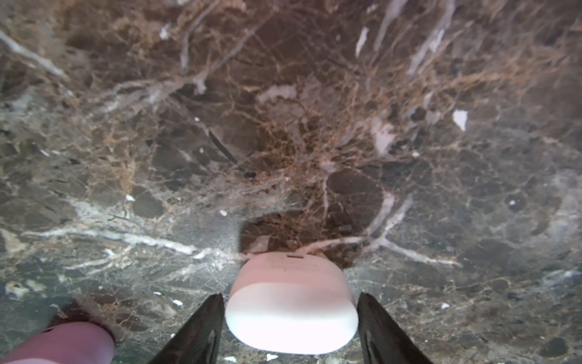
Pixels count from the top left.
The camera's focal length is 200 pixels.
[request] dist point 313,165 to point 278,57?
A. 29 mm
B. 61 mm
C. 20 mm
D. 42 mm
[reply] D.
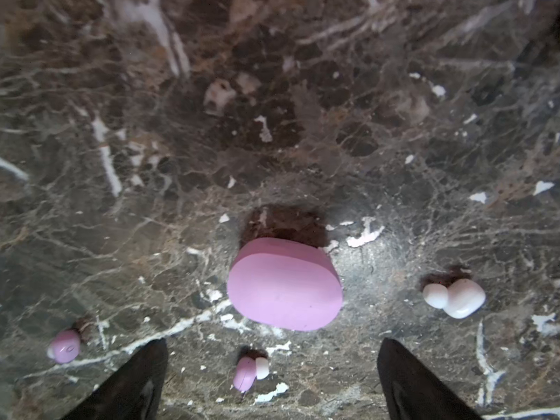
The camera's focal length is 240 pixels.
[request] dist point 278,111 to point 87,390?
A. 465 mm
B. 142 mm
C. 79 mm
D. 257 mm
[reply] D.
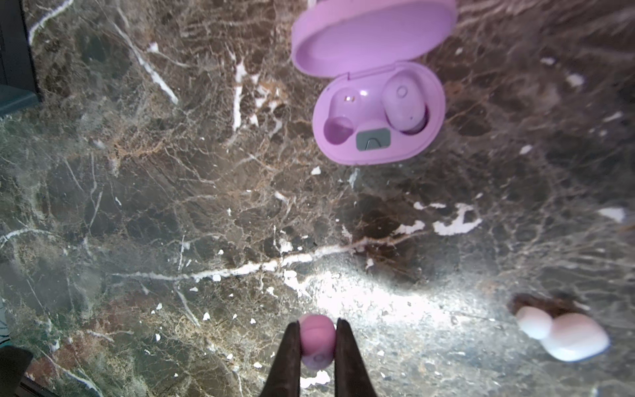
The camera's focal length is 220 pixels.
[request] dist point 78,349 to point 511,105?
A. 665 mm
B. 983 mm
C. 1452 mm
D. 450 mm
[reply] D.
